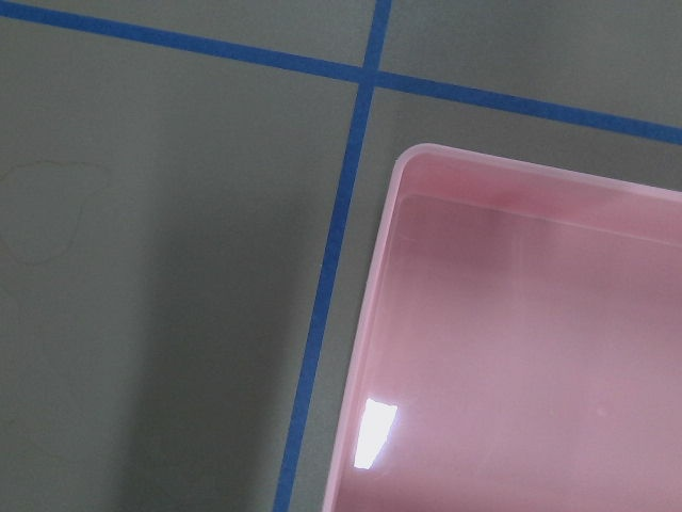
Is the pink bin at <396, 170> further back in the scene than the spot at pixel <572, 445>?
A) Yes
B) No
B) No
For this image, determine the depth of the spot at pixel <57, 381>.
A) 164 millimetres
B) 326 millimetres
B) 326 millimetres
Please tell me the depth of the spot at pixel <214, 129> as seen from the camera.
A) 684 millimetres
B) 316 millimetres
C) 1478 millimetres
B) 316 millimetres
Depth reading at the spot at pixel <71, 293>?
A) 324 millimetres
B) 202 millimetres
A) 324 millimetres
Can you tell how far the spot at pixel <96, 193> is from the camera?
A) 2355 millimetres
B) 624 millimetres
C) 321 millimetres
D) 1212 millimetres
C) 321 millimetres
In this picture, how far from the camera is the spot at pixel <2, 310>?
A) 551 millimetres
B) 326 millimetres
B) 326 millimetres
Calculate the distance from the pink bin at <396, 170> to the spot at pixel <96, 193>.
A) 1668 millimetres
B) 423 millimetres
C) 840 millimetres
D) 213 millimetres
D) 213 millimetres
